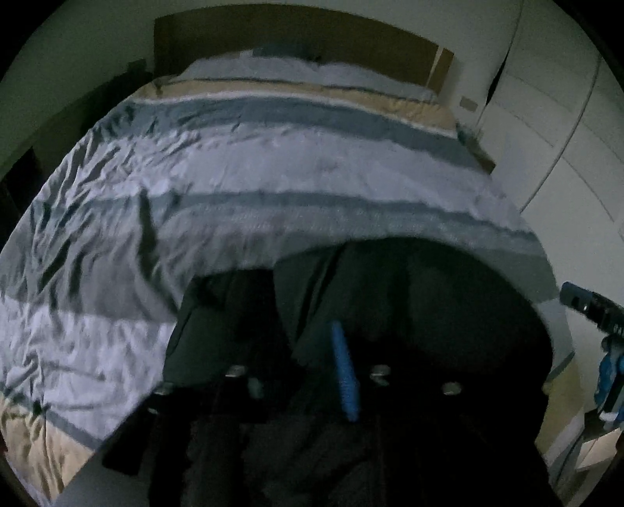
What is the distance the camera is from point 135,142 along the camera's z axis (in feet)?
1.669

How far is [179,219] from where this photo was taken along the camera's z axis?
1.225 feet

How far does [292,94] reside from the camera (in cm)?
82.9

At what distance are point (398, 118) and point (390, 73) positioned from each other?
1.708ft

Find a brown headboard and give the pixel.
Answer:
[296, 35]

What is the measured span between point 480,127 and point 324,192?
6.163ft

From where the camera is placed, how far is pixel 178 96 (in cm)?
74.7

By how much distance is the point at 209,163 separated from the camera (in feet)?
1.555

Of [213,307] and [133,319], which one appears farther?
[133,319]

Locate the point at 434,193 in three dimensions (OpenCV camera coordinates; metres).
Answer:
(0.322, -0.180, 0.541)

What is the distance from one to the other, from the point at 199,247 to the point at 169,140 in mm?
427

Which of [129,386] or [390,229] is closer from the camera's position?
[129,386]

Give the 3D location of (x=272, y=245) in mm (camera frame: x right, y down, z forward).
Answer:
(-57, -28, 366)

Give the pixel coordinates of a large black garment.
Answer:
(410,296)

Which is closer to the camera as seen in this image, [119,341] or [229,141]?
[119,341]

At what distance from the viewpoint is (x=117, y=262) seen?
0.297 meters

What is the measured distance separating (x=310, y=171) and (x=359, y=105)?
0.669 m

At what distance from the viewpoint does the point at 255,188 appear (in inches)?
17.43

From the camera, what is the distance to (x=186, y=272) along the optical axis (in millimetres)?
315
